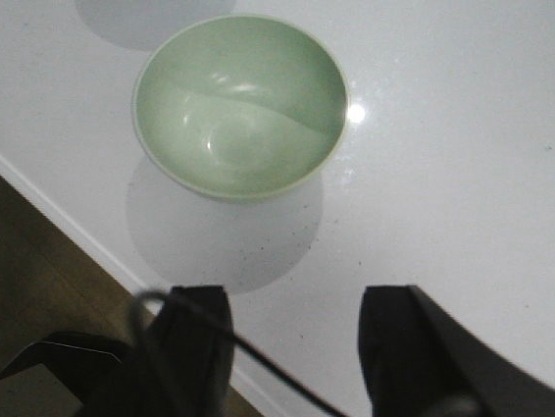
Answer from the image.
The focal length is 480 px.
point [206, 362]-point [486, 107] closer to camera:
point [206, 362]
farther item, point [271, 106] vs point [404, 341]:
point [271, 106]
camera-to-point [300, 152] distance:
335 mm
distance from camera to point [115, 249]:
327 mm
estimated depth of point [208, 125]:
340 mm
